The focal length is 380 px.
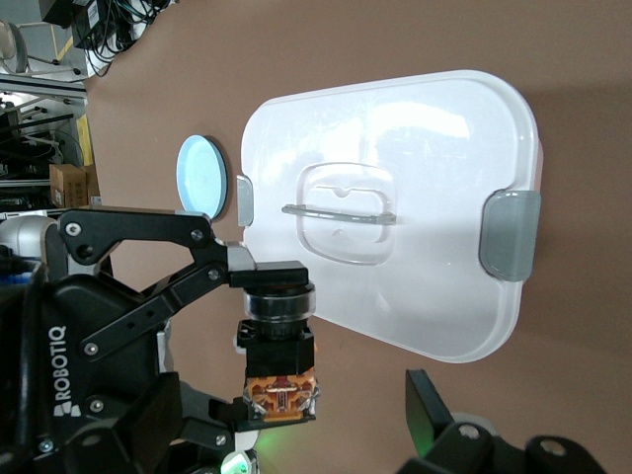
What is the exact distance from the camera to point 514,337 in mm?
428

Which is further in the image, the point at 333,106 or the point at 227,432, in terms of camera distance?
the point at 333,106

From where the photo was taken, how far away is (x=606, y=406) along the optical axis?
0.377 m

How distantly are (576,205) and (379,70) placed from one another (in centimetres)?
28.4

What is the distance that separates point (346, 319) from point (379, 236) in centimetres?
9.9

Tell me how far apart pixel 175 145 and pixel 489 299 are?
2.647ft

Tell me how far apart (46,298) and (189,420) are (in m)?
0.088

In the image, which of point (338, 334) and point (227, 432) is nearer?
point (227, 432)

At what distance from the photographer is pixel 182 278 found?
18.0 centimetres

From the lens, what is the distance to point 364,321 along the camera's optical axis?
14.77 inches

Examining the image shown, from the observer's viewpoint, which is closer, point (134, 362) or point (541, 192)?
point (134, 362)

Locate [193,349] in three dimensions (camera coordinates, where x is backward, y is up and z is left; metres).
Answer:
(-0.967, -0.280, 0.317)

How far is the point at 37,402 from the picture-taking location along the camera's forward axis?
0.530ft

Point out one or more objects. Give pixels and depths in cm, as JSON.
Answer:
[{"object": "tiny black-and-orange push-button switch", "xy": [279, 348], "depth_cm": 18.3}]

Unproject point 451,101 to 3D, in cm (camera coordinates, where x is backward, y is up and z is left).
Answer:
(-28.2, 10.2, -9.9)

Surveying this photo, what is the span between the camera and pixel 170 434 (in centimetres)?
13.9

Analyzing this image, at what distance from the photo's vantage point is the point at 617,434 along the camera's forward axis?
1.228 ft

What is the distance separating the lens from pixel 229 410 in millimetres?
203
